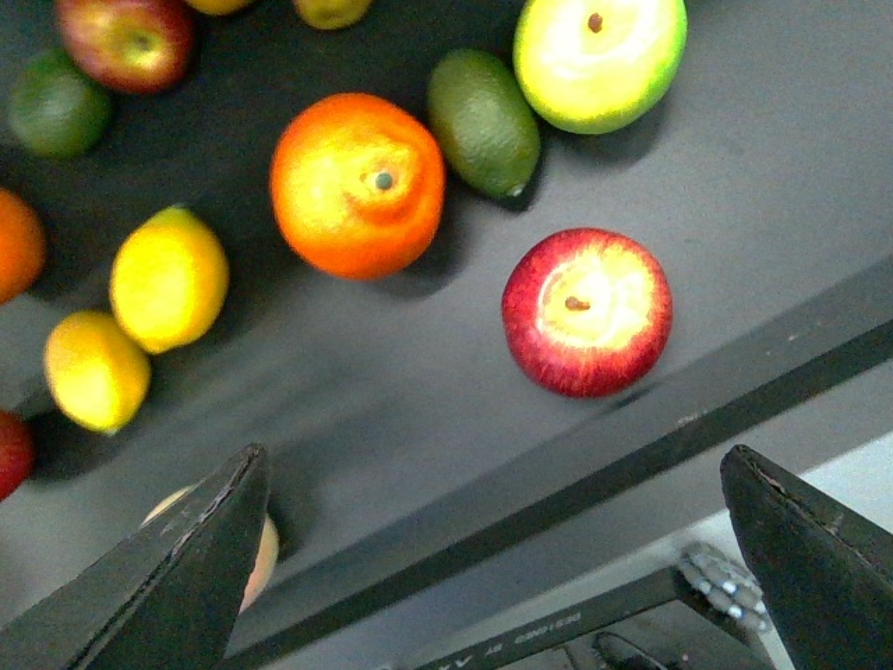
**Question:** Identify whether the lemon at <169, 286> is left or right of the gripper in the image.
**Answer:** Easy: left.

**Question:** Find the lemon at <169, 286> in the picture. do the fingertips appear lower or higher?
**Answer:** The fingertips are lower in the picture.

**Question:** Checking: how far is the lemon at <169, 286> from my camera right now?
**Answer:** Roughly 0.325 m.

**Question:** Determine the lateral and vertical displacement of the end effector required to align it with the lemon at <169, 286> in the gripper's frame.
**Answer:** Shift 0.171 m left and 0.065 m down.

